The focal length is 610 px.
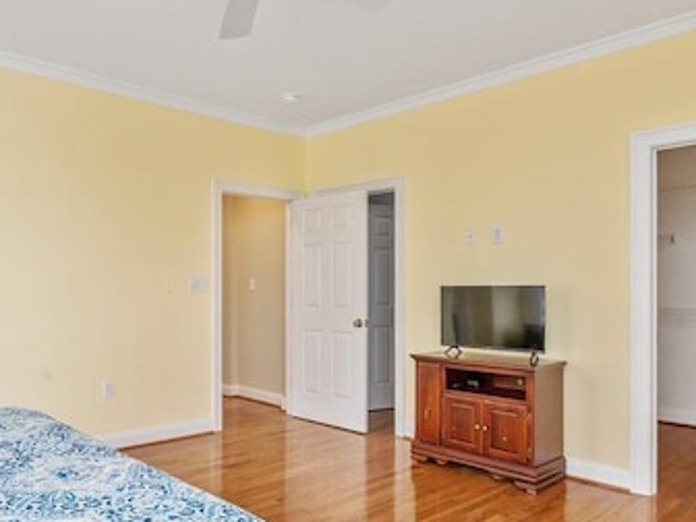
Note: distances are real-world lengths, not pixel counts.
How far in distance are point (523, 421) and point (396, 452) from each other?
3.40 feet

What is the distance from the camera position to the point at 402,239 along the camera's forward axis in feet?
16.5

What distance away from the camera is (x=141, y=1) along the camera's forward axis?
9.97 ft

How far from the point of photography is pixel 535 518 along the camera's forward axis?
3.33 m

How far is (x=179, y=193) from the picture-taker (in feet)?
15.3

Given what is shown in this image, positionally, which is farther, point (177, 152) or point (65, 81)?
point (177, 152)

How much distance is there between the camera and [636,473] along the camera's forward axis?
12.6ft

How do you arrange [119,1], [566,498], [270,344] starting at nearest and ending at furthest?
[119,1]
[566,498]
[270,344]

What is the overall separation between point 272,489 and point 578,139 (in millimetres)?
2878

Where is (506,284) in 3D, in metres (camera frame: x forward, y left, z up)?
(4.43, -1.04, -0.17)

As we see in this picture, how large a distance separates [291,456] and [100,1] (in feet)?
10.2

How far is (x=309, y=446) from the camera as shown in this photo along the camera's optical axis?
179 inches

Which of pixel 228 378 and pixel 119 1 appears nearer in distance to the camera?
pixel 119 1

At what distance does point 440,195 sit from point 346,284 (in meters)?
1.07

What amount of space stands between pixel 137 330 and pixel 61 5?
89.9 inches

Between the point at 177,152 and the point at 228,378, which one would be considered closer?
the point at 177,152

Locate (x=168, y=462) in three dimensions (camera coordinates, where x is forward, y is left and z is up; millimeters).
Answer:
(3919, 1221, -1373)

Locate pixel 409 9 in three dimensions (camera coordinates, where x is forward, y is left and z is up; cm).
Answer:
(339, -29, 133)

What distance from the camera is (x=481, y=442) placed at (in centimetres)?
399

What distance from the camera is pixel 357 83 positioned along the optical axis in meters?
4.55

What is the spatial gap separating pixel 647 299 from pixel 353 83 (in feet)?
7.73

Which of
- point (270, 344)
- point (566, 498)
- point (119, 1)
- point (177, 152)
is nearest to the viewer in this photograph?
point (119, 1)

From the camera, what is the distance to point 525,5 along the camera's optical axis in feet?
11.3
